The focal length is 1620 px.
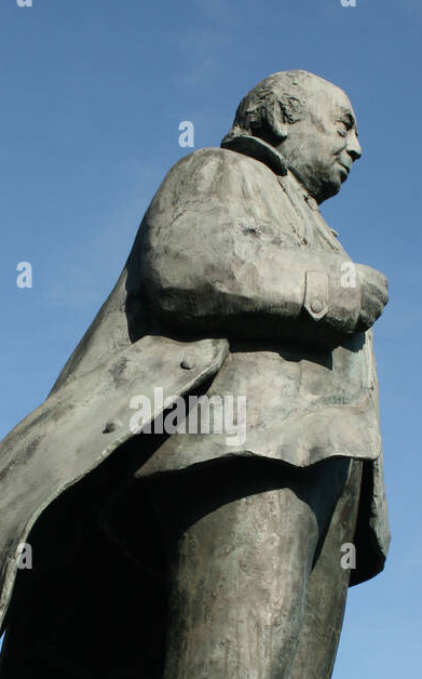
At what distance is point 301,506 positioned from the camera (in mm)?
5621

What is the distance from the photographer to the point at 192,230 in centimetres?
577

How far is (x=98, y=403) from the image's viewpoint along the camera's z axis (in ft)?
18.7

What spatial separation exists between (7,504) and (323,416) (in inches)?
45.2

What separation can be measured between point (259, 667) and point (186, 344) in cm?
118

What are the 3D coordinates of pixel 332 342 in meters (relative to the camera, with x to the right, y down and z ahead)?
(0.44, 0.01, 5.84)

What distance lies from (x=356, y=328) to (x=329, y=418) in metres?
0.38

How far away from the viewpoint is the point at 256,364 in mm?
5728

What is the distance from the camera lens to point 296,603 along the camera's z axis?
5.51m

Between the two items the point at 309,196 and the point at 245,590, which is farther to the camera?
the point at 309,196

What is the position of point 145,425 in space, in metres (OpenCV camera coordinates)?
(-0.22, 0.29, 5.51)

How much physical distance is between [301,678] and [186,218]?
1750 mm

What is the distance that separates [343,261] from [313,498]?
86 cm

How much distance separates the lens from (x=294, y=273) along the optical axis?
5677 millimetres

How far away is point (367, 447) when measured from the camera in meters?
5.71

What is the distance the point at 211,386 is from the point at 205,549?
1.91 feet

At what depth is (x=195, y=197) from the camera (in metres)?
5.94

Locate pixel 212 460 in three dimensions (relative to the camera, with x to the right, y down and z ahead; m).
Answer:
(0.00, 0.41, 5.46)

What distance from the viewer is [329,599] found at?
6.04 metres
